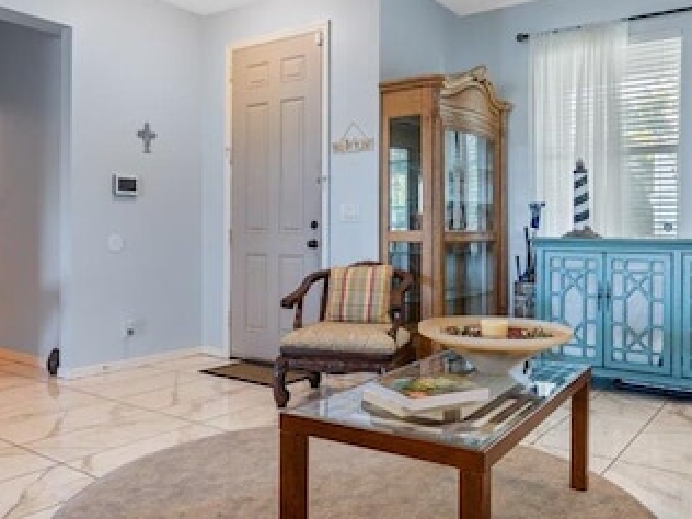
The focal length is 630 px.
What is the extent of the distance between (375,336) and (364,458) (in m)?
0.77

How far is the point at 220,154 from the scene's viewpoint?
494cm

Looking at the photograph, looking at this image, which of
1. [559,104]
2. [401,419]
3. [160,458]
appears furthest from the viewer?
[559,104]

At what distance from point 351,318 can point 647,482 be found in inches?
71.6

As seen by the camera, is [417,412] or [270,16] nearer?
[417,412]

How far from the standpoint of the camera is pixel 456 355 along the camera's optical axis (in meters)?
2.60

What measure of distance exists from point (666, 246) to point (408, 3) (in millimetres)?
2358

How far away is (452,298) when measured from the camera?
410cm

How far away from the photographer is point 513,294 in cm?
468

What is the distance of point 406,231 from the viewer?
4.04m

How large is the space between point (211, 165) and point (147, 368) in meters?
1.63

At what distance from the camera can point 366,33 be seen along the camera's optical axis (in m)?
4.15

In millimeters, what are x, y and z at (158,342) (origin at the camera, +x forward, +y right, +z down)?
(4782, -1402, 617)

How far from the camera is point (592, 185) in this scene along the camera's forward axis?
4335mm

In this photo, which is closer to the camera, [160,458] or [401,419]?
[401,419]

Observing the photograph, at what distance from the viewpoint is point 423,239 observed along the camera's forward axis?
13.0ft

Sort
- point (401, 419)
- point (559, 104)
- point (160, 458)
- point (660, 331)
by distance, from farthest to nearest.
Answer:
point (559, 104), point (660, 331), point (160, 458), point (401, 419)

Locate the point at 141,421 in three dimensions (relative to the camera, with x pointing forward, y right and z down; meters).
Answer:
(3.34, -1.06, 0.84)

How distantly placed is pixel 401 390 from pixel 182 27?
13.1 feet

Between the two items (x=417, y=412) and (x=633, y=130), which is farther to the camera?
(x=633, y=130)

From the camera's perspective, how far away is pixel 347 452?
115 inches

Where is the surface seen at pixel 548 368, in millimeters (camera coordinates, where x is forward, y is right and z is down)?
(2463, 784, 419)

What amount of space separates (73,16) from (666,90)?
156 inches
